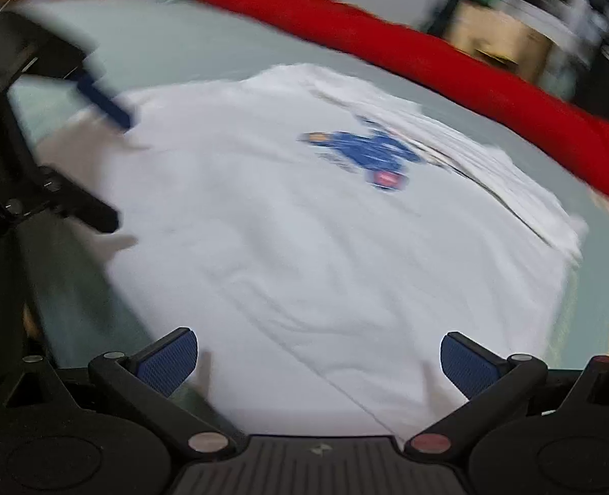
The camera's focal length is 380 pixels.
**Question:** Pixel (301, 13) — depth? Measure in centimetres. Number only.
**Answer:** 85.3

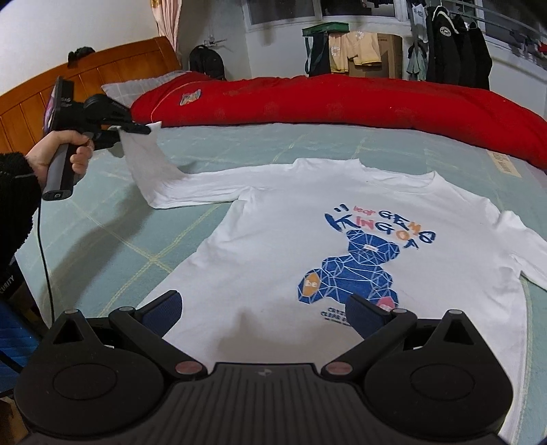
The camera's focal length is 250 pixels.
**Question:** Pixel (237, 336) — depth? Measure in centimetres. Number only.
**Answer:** 21.8

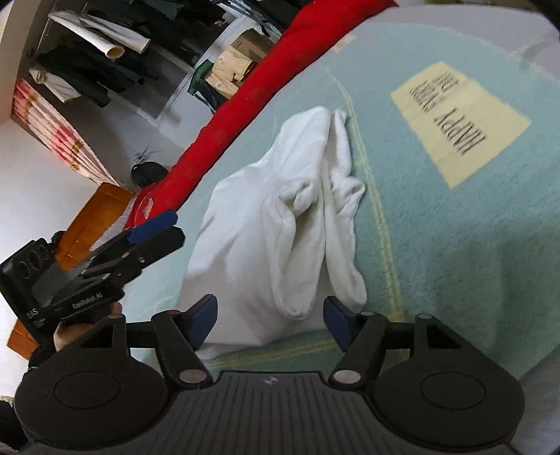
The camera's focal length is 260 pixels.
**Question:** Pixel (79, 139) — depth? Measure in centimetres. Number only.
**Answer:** 149.9

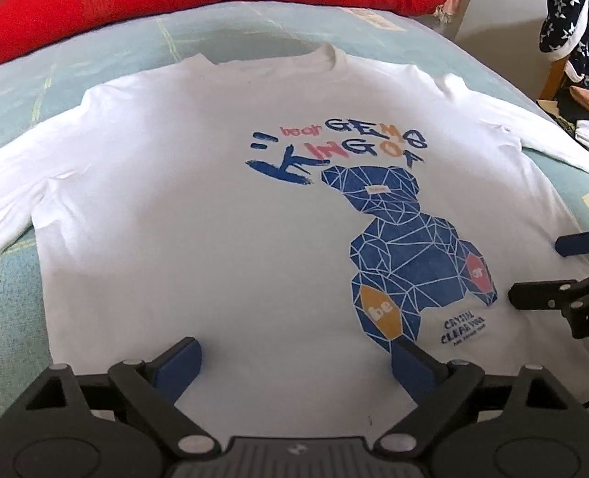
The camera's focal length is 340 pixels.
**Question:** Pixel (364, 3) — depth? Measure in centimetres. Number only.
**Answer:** 58.9

